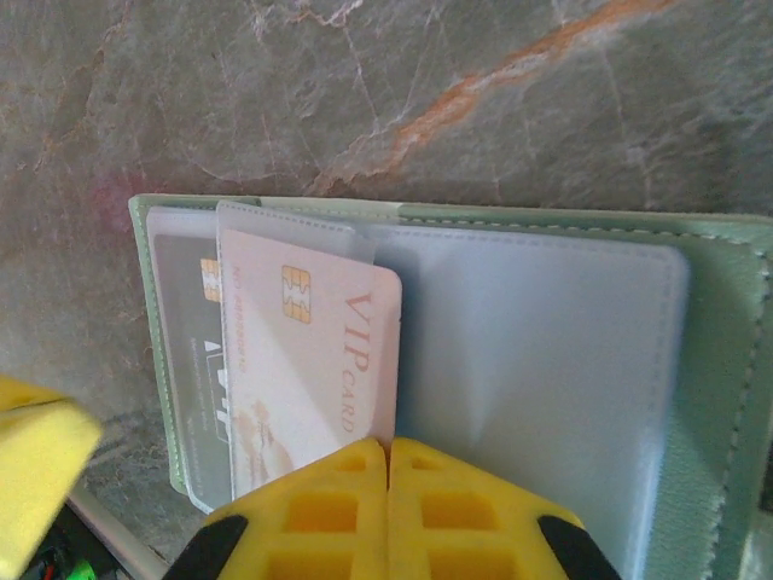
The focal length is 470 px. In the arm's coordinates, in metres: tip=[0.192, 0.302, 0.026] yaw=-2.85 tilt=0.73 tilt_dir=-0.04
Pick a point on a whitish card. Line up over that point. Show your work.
Whitish card: at (319, 363)
Where the gripper would land: (426, 440)
Error right in the image ≈ -0.018 m
Error up in the image ≈ 0.018 m
Image right, in the arm's axes = (cos(yaw), sin(yaw)) = (cos(-2.85), sin(-2.85)) = (-0.958, -0.287)
Image up, in the arm's axes = (-sin(yaw), cos(yaw)) = (0.287, -0.958)
Move = error right × image right + error up × image up = -0.018 × (-0.958, -0.287) + 0.018 × (0.287, -0.958) = (0.022, -0.012) m
New position = tip + move = (0.192, 0.302) + (0.022, -0.012) = (0.214, 0.290) m
Distance to move = √(0.022² + (-0.012)²) = 0.025 m
Lined up already (within 0.02 m)? 0.025 ≥ 0.02, so no
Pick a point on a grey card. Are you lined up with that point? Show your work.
Grey card: at (181, 351)
Where the gripper would land: (426, 440)
Error right in the image ≈ -0.079 m
Error up in the image ≈ 0.006 m
Image right, in the arm's axes = (cos(yaw), sin(yaw)) = (cos(-2.85), sin(-2.85)) = (-0.958, -0.287)
Image up, in the arm's axes = (-sin(yaw), cos(yaw)) = (0.287, -0.958)
Move = error right × image right + error up × image up = -0.079 × (-0.958, -0.287) + 0.006 × (0.287, -0.958) = (0.077, 0.017) m
New position = tip + move = (0.192, 0.302) + (0.077, 0.017) = (0.269, 0.319) m
Distance to move = √(0.077² + 0.017²) = 0.079 m
Lined up (within 0.02 m)? 0.079 ≥ 0.02, so no
